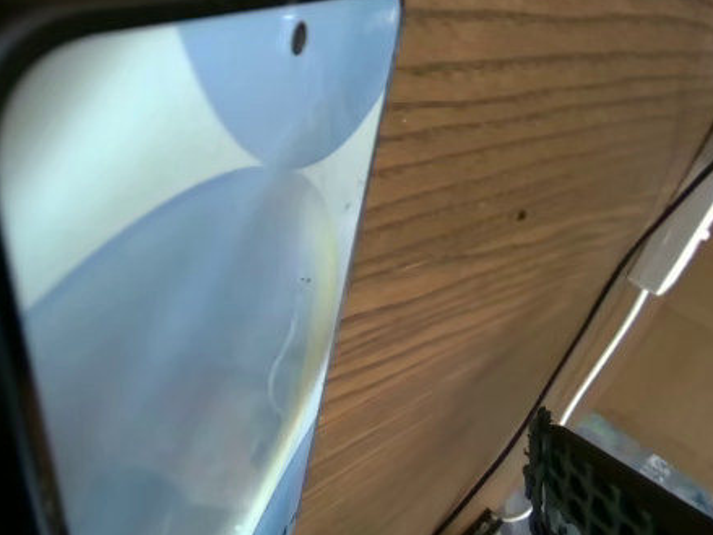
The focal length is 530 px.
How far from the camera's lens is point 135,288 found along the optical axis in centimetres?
6.6

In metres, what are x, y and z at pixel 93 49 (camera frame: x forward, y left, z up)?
(0.049, 0.025, 0.021)

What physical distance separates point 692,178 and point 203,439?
397mm

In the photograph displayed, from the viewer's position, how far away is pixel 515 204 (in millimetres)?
179

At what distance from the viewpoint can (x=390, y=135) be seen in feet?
0.362

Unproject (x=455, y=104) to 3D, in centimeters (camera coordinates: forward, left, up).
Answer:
(12.2, -2.3, 3.7)

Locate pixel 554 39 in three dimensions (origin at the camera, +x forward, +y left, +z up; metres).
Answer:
(0.140, -0.052, 0.060)

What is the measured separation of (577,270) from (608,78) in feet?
0.431

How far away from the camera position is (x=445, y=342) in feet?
0.651

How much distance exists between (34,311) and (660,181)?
0.355 m

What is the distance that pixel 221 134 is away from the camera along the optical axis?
6.6 cm

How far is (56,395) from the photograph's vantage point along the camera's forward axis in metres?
0.063

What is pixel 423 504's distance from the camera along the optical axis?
0.315 meters

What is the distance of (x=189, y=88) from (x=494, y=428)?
333 millimetres

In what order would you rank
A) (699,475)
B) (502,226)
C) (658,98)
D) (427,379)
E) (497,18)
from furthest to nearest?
(699,475)
(658,98)
(427,379)
(502,226)
(497,18)

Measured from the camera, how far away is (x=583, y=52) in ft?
0.517

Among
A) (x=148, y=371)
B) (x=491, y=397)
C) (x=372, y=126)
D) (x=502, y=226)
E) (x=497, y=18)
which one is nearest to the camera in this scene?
(x=148, y=371)

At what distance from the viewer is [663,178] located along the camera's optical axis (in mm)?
327

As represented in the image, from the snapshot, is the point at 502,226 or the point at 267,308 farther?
the point at 502,226

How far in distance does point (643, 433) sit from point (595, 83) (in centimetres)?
83.6

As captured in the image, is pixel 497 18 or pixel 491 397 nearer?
pixel 497 18

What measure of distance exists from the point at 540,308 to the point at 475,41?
0.187 m

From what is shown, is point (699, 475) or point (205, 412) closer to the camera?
point (205, 412)
